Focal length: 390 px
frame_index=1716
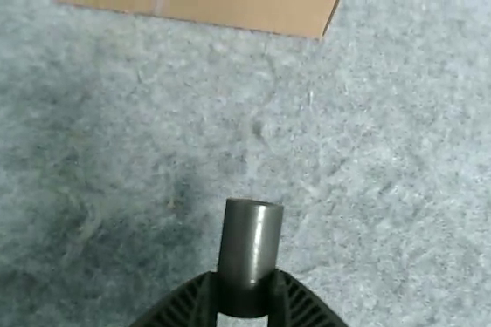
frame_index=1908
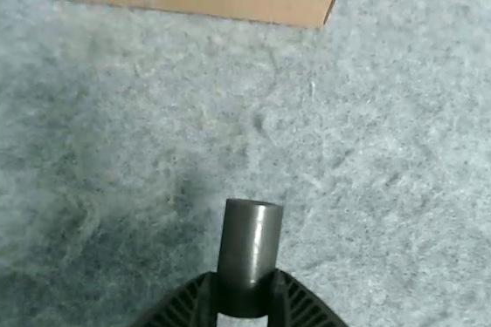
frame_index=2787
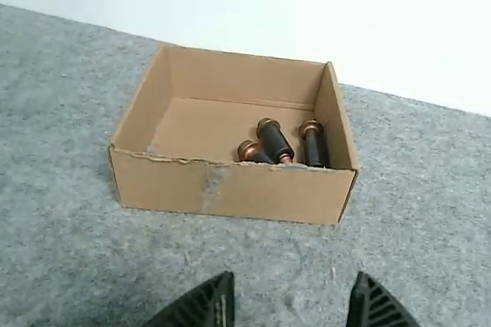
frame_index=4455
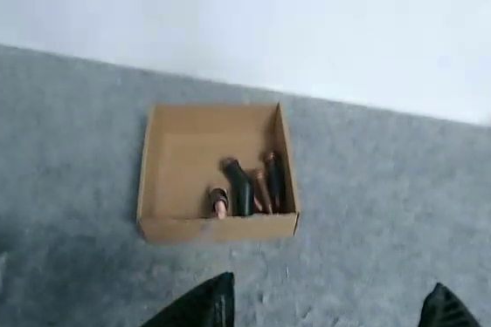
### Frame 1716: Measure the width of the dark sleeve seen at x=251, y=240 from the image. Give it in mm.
19 millimetres.

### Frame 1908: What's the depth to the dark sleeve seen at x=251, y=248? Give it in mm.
121 millimetres.

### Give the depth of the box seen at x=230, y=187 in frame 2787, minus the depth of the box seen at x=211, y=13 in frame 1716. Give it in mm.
34 millimetres.

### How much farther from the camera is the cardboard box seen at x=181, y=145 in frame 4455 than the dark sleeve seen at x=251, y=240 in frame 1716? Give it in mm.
341 millimetres.

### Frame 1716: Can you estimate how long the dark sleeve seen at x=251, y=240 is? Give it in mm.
37 millimetres.

